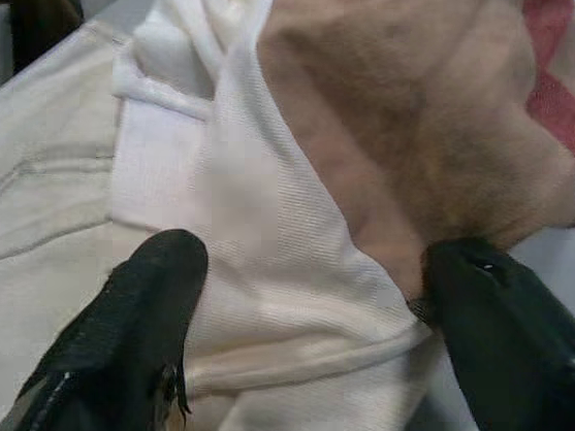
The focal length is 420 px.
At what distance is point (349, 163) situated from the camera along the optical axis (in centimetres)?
9.8

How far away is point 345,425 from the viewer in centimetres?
9.5

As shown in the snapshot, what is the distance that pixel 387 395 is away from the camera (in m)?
0.096

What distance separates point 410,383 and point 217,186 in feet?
0.218

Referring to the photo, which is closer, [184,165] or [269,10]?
[269,10]

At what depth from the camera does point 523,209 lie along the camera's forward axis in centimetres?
8.5

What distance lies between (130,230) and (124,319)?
6.1cm

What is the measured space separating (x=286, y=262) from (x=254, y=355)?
0.023m

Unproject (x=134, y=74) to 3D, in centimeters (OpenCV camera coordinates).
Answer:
(-5.1, -4.7, 14.1)

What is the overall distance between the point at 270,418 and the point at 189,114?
0.310ft

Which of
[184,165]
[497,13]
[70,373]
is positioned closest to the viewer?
[70,373]

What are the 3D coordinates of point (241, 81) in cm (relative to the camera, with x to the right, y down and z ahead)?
(-1.2, -3.3, 10.6)

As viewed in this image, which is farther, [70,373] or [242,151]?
[242,151]

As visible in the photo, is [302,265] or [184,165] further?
[184,165]

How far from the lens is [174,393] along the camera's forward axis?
3.42 inches

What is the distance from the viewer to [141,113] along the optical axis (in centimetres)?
13.9

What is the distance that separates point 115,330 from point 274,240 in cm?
4.3

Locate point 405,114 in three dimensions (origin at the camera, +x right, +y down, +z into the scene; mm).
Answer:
(25, -21, 90)

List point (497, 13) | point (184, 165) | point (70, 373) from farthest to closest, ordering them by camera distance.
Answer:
point (184, 165), point (497, 13), point (70, 373)

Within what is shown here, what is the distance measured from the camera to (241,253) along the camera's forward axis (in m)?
0.100

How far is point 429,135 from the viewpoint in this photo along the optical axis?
8.9 centimetres

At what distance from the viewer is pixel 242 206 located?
10.2 cm
